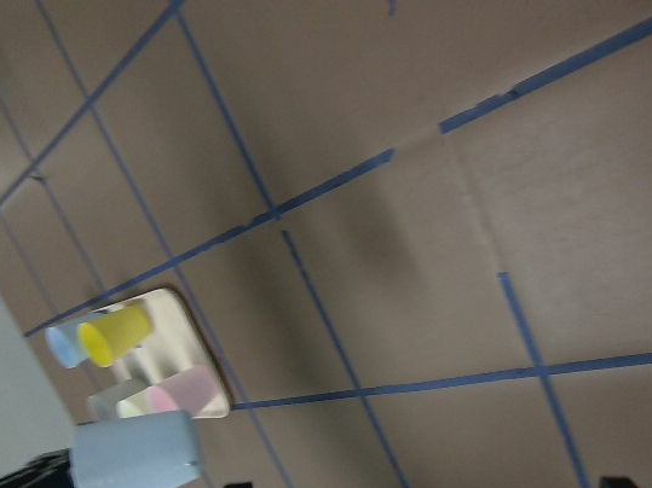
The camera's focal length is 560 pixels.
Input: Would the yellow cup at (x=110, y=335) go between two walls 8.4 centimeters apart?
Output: yep
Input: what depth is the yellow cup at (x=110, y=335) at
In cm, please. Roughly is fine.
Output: 68 centimeters
